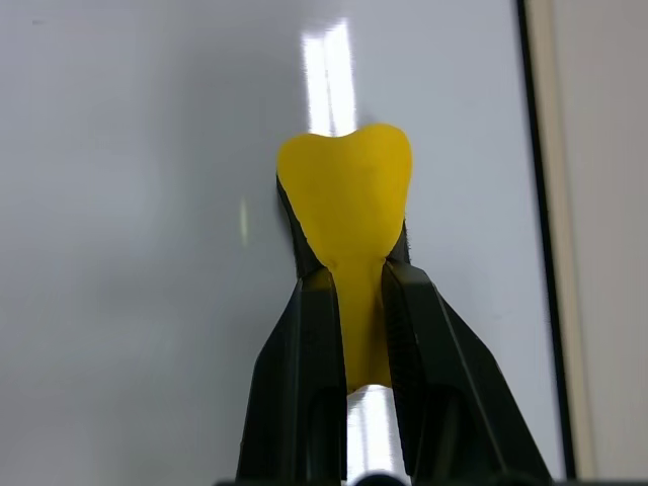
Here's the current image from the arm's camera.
Is pixel (177, 129) in excess of 0.05 m from the lens? Yes or no? Answer: Yes
Where along the depth axis is pixel (530, 134), counting from the camera? Answer: 0.12 m
From the camera's point of view, which is nearer: pixel (305, 295) or the eraser at (344, 217)? Answer: Pixel (305, 295)
Estimate the distance between the camera and pixel (472, 340). Answer: 0.07 m
Please compute the straight-line distance between pixel (305, 295) and the eraser at (344, 217). Answer: 0.03 m
